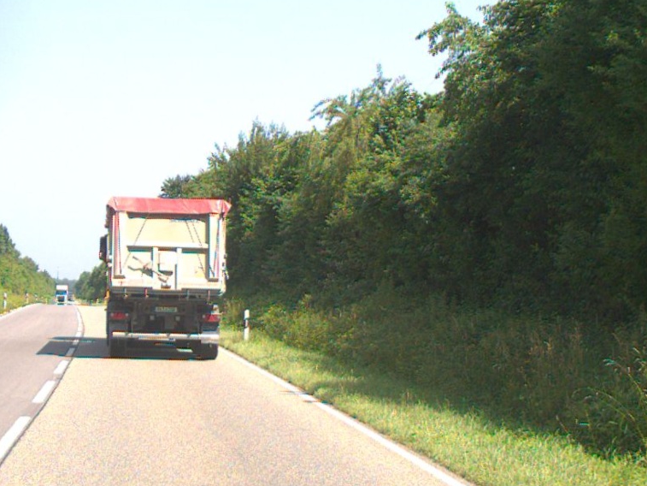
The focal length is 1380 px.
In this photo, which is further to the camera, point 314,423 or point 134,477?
point 314,423

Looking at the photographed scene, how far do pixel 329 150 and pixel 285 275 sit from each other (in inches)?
339

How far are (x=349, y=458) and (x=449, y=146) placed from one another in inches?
700

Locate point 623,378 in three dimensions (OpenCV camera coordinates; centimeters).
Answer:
(342, 149, 1627)

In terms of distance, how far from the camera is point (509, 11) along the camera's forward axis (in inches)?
958

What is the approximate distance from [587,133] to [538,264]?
4453mm

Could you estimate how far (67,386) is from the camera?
2098 centimetres

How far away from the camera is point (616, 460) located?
1239 cm

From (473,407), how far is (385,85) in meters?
31.8

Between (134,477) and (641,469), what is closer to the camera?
(134,477)

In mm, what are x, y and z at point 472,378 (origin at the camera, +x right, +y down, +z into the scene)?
(2185, 1918, 20723)

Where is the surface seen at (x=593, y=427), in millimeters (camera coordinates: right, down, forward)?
(2805, 1839, 14758)

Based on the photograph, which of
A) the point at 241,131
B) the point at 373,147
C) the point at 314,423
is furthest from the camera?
the point at 241,131

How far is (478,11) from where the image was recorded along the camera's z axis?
2824 cm

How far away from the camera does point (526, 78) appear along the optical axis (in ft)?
78.1

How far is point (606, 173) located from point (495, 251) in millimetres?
7447

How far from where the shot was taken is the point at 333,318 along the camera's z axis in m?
34.0

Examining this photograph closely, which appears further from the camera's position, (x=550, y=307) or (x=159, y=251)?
(x=159, y=251)

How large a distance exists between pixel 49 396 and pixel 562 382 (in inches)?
278

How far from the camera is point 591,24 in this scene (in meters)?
19.2

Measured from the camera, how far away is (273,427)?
15.7 metres

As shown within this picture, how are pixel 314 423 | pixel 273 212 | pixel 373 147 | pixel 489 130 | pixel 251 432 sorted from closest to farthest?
1. pixel 251 432
2. pixel 314 423
3. pixel 489 130
4. pixel 373 147
5. pixel 273 212

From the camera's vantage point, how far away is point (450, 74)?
2807cm
